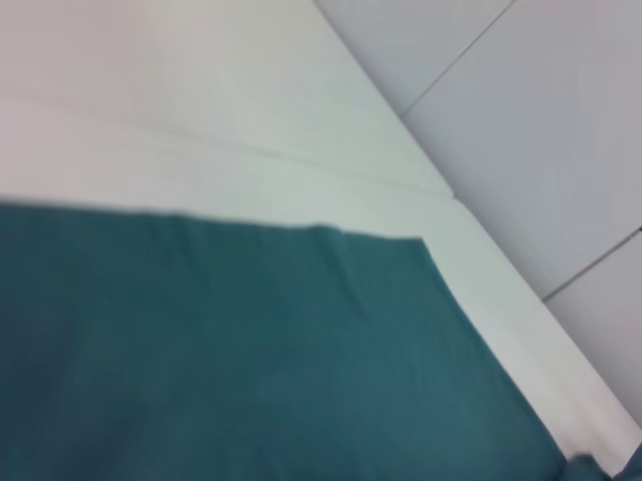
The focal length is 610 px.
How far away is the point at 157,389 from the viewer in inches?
12.16

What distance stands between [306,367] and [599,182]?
2.152 feet

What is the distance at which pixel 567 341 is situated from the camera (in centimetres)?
84.2

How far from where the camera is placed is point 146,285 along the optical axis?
0.355 metres

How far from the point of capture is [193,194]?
451 millimetres

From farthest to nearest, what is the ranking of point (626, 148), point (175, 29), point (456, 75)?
1. point (456, 75)
2. point (626, 148)
3. point (175, 29)

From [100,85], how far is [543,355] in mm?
576

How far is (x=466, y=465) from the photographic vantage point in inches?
17.96

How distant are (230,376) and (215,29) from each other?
1.600ft

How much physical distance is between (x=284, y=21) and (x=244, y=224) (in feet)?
1.871

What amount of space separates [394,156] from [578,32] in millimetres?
327

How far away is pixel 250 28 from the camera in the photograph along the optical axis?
80.1 centimetres

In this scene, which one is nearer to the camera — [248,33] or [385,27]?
[248,33]

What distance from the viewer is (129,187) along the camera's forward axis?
40.5 cm

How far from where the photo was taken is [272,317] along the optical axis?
41.8 centimetres

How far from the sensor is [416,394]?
477mm

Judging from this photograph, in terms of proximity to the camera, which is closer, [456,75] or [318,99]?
[318,99]

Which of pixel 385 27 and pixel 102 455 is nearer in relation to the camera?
pixel 102 455

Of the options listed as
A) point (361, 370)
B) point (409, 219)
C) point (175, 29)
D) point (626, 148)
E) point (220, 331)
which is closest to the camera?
point (220, 331)

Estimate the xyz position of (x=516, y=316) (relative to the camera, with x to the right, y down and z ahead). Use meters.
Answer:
(0.252, 0.090, 0.770)

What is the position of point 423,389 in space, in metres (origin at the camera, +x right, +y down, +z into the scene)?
(0.087, 0.115, 0.489)

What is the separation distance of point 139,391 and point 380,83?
900mm

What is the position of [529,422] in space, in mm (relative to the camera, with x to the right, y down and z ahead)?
(199, 165, 572)
